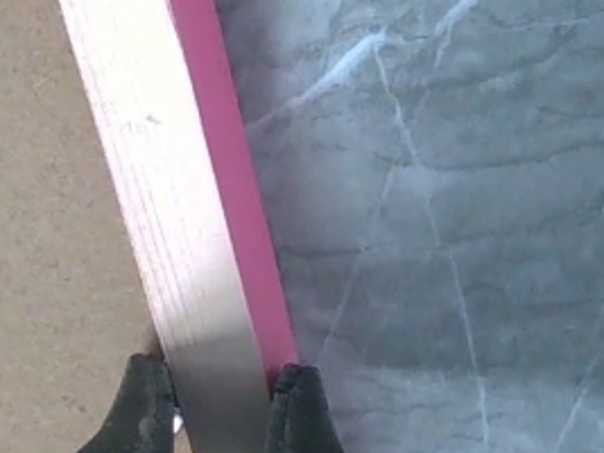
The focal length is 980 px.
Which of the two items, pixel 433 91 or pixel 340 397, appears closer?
pixel 433 91

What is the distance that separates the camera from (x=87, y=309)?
162 millimetres

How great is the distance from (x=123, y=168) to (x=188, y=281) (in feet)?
0.061

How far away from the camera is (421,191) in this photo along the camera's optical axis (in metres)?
0.146

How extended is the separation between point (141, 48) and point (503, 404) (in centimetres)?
8.0

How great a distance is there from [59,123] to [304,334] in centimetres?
5.1

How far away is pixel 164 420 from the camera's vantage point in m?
0.121

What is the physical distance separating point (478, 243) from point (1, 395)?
88 millimetres

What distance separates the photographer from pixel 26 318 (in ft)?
0.540

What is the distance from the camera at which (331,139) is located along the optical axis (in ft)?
0.475

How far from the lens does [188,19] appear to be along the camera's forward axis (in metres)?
0.132

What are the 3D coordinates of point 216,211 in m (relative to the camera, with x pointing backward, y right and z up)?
(-0.136, -0.012, 0.002)

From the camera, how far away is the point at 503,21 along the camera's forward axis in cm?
13.5

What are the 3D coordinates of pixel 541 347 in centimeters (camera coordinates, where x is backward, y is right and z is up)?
(-15.3, 3.7, -1.9)

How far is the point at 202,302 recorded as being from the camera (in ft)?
0.459

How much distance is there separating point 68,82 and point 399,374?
0.069 metres

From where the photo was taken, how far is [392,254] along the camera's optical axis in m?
0.151

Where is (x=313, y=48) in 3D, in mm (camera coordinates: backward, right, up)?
(-140, 1, 25)

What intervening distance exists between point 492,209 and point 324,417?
4.5 cm
